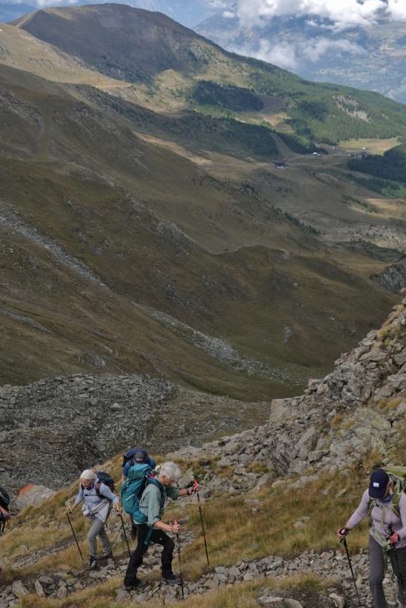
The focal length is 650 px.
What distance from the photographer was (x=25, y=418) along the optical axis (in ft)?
178

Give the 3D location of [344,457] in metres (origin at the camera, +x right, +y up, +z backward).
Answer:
(5.62, -6.06, -26.31)

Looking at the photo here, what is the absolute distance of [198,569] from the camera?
21.1m

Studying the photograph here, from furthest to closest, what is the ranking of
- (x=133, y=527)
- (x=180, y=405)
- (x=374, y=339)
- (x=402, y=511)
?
(x=180, y=405) → (x=374, y=339) → (x=133, y=527) → (x=402, y=511)

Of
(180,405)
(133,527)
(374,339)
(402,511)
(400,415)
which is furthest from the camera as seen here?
(180,405)

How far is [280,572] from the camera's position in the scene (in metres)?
20.1

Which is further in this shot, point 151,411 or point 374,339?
point 151,411

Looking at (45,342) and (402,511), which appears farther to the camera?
(45,342)

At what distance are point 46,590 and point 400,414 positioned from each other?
1473 centimetres

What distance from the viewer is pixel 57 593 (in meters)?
21.6

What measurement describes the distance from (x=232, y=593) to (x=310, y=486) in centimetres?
878

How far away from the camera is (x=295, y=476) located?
27.7m

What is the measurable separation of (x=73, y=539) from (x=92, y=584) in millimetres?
6169

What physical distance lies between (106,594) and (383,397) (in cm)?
1491

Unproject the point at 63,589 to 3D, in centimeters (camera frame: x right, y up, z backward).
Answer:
(-449, -913, -2166)

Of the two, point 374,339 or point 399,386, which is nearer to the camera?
point 399,386

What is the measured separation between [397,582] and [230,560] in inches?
254

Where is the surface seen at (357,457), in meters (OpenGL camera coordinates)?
(6.00, -5.95, -25.71)

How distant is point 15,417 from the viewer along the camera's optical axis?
53974 millimetres

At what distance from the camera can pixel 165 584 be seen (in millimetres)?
20095

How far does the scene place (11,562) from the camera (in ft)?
90.5

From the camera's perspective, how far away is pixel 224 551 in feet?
74.1

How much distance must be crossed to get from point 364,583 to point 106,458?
38.1m
